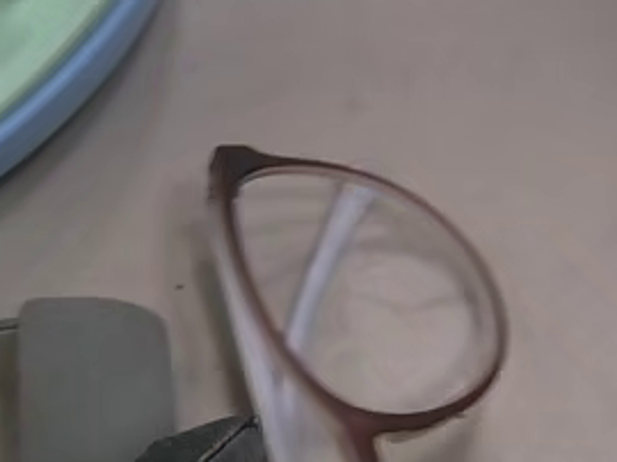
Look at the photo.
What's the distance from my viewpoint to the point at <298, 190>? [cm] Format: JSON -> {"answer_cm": 16.3}
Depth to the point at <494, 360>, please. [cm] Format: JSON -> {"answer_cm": 14.4}
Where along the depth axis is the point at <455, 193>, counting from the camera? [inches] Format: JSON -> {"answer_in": 6.3}
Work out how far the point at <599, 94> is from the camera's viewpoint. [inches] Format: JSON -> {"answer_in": 6.5}
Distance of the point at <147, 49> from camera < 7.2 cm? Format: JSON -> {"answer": false}
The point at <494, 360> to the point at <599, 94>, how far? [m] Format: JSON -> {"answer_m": 0.056}
